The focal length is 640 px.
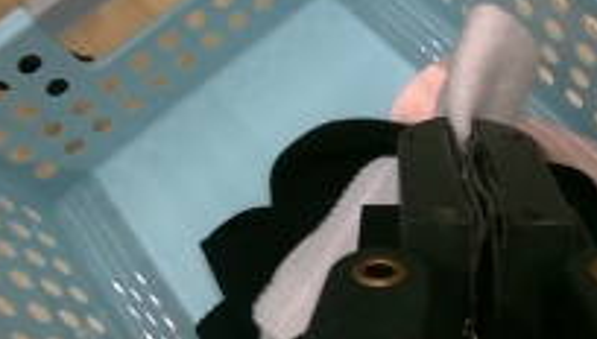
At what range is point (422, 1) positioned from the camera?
0.288 metres

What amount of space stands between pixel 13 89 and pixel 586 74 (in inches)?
8.30

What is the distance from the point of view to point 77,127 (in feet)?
0.930

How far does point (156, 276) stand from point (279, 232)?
6.1 cm

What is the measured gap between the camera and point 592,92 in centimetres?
21.7

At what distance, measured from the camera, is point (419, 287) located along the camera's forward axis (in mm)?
68

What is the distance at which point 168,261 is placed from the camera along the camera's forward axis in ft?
0.915

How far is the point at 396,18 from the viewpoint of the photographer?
0.292 meters

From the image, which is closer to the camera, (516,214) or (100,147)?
(516,214)

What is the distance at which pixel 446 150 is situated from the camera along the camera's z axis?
0.096 metres

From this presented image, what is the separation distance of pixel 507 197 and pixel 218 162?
220 mm

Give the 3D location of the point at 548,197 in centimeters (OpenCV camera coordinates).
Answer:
(3.2, 0.4, 7.9)

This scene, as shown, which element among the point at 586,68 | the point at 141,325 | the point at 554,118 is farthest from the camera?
the point at 141,325

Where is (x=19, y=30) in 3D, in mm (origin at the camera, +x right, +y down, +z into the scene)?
(-97, -50, 241)

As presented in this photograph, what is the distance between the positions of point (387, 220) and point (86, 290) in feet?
0.683

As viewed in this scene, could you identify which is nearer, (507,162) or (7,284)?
(507,162)

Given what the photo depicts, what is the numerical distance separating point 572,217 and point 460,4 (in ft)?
0.668

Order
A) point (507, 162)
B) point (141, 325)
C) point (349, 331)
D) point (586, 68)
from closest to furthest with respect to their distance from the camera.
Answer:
point (349, 331) < point (507, 162) < point (586, 68) < point (141, 325)

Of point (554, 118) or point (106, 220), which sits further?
point (106, 220)

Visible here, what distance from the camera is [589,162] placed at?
230 mm

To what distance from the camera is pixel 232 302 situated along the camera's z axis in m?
0.247

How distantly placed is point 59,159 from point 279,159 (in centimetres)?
9.5

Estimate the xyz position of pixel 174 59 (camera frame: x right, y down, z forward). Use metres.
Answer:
(-0.053, -0.048, 0.287)
